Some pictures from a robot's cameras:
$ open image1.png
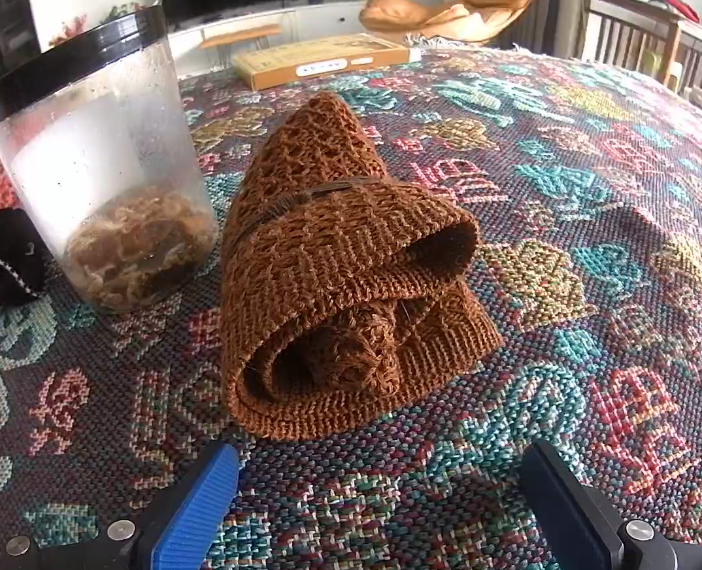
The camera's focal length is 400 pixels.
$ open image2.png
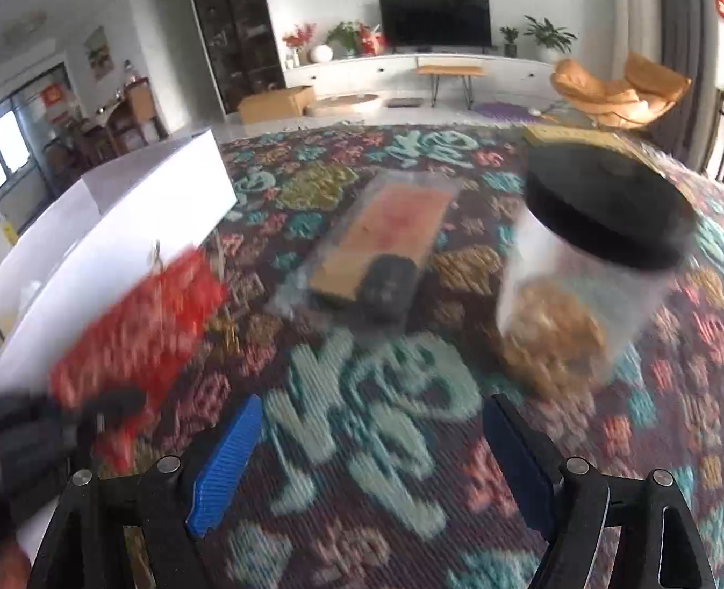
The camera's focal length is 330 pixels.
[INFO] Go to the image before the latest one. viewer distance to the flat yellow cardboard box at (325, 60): 0.372 m.
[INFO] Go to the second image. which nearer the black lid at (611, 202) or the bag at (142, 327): The black lid.
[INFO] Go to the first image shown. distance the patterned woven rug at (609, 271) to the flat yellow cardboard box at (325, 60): 0.342 m.
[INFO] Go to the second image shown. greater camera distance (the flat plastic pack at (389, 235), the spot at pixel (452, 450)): The flat plastic pack at (389, 235).
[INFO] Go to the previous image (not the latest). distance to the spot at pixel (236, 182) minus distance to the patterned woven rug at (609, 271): 0.065 m.
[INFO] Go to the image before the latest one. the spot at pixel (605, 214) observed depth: 0.188 m.
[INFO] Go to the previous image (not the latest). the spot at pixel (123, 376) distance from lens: 0.136 m.
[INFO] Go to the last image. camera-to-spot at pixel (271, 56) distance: 2.345 m.
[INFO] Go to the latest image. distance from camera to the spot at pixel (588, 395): 0.146 m.
